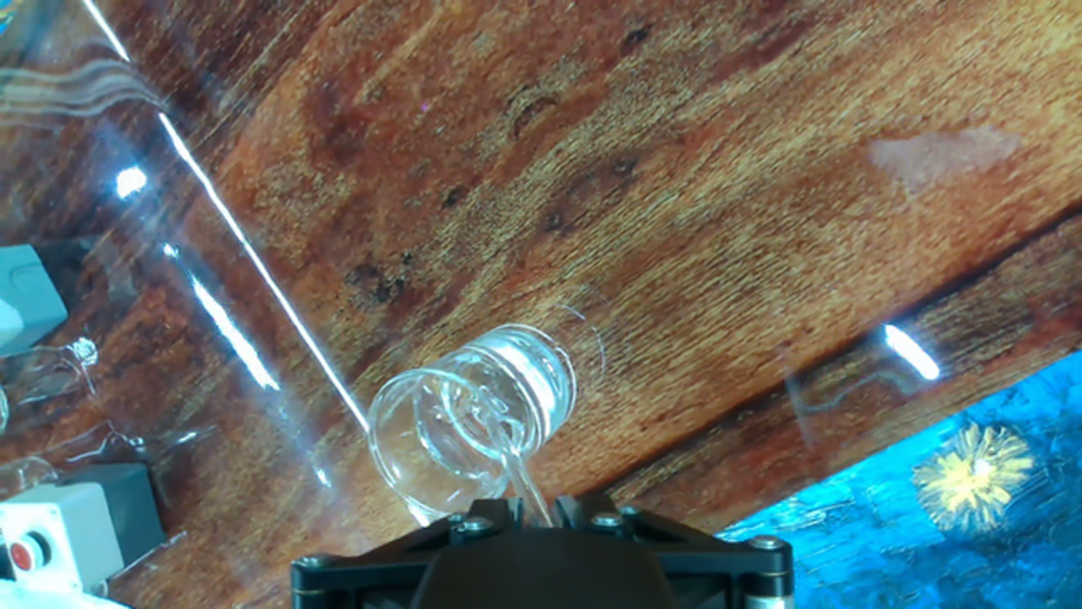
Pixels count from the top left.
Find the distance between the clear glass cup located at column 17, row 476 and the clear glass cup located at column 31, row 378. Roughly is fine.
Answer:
approx. 0.11 m
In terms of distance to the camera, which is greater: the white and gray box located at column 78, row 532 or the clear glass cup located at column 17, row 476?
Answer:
the clear glass cup
